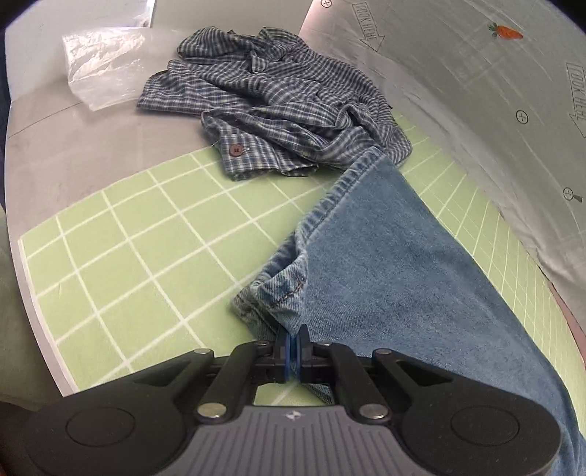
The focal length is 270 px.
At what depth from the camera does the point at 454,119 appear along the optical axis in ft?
1.499

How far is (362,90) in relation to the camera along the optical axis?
1.421ft

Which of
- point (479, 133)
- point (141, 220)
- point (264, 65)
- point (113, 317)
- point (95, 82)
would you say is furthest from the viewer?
point (479, 133)

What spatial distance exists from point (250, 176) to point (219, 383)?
8.31 inches

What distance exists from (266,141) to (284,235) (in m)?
0.109

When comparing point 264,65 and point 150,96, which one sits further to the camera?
point 264,65

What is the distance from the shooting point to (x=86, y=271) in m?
0.155

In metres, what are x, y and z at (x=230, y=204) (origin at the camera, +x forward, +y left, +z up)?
(0.225, 0.052, 0.054)

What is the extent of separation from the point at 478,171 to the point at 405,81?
261 mm

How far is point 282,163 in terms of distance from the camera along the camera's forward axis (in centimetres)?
26.0

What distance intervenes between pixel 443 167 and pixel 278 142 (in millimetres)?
368

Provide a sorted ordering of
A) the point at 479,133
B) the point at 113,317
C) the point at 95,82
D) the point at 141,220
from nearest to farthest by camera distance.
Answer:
the point at 113,317
the point at 141,220
the point at 95,82
the point at 479,133

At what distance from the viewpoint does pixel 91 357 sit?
0.430 ft

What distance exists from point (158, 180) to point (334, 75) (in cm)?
43.4

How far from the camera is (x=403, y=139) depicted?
0.397 meters

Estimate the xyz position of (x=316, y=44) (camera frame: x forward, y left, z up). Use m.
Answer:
(0.526, -0.063, 0.573)

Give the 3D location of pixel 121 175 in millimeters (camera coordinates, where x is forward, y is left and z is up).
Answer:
(203, 154, 84)

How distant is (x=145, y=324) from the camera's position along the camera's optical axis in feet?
0.508

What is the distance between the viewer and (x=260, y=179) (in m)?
0.252

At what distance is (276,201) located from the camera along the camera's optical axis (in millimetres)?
244

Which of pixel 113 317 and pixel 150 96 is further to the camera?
pixel 150 96

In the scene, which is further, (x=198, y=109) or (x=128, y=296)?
(x=198, y=109)

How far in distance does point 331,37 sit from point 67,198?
679mm
